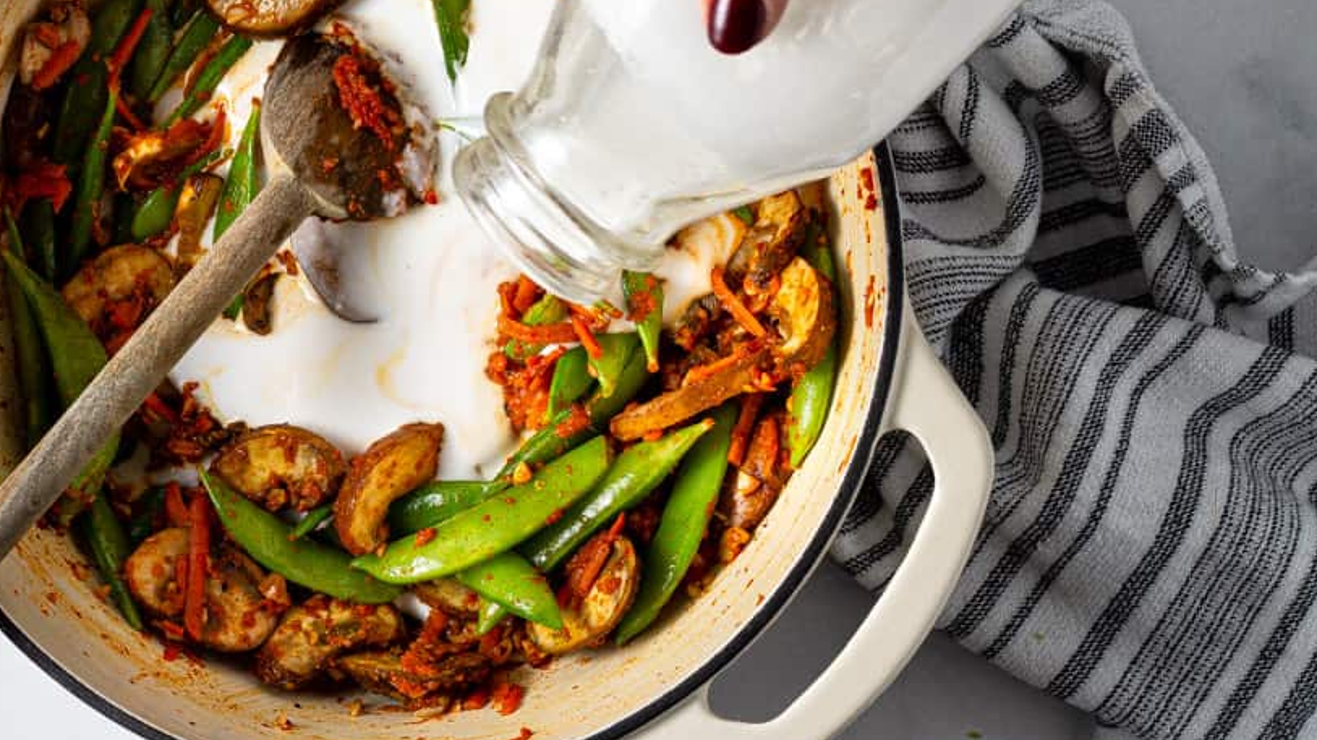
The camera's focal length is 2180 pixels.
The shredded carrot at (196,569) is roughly 0.2 in across.
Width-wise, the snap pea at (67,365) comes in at 0.6 in.
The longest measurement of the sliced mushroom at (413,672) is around 1.7 in.
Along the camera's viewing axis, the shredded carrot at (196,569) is 24.2 in out.
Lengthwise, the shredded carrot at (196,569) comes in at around 1.7 in.
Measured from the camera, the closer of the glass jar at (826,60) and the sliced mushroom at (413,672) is the glass jar.
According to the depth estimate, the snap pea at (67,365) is 24.5 in from the camera.
